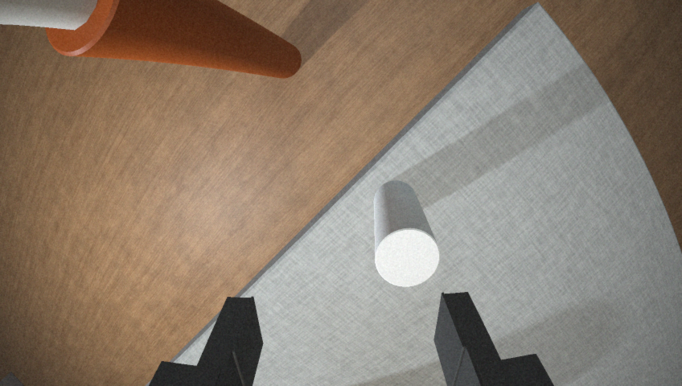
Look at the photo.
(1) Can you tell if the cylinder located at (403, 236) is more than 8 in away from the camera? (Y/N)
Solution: N
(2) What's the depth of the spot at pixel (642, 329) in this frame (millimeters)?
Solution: 235 mm
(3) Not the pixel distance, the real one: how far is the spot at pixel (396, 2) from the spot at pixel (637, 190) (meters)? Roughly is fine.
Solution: 0.71 m
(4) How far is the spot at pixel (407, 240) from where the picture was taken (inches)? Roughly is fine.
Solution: 6 in
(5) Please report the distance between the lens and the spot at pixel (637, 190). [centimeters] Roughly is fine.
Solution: 20 cm
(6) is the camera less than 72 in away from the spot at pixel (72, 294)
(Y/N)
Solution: Y
